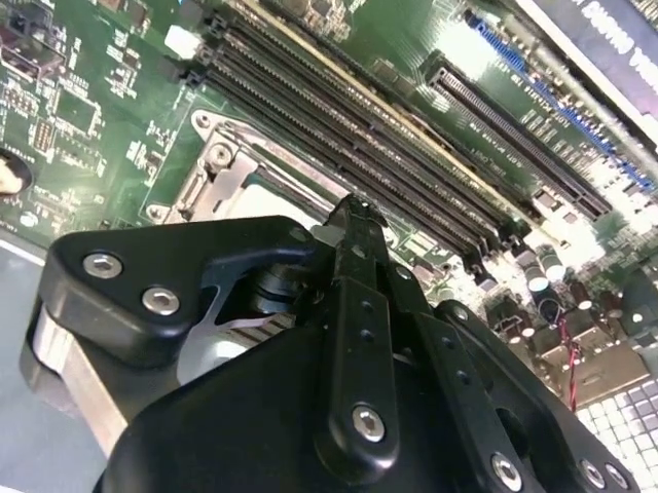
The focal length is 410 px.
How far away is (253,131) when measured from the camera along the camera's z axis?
0.16 m

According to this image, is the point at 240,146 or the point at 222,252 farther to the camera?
the point at 240,146

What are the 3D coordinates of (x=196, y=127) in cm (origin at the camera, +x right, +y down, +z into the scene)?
(-5.2, -4.6, 16.1)

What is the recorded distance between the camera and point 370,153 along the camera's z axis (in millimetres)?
160

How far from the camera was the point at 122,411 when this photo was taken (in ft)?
0.20

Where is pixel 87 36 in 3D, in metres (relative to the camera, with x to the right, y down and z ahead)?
(-0.087, -0.076, 0.146)

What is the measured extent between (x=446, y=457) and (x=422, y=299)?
0.05m

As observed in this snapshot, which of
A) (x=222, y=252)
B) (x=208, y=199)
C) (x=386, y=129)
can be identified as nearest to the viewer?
(x=222, y=252)

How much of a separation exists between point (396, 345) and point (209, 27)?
111 mm

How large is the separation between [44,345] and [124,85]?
118 mm

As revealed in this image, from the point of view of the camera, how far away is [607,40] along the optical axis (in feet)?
0.23

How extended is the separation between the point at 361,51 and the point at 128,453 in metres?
0.13

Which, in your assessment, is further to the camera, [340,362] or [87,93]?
[87,93]

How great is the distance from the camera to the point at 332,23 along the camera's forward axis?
13.5 centimetres

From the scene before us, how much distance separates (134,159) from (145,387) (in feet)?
0.45

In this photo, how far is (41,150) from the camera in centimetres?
17.8

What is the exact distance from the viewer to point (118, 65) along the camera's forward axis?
151mm

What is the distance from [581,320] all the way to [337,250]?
144 mm

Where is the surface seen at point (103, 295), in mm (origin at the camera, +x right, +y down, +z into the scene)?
(-36, 8, 65)

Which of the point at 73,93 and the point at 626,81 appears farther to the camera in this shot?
the point at 73,93

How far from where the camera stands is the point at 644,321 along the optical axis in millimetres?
182

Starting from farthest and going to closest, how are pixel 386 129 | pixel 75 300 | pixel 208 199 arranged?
pixel 208 199
pixel 386 129
pixel 75 300

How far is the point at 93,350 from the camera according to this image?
0.07 meters
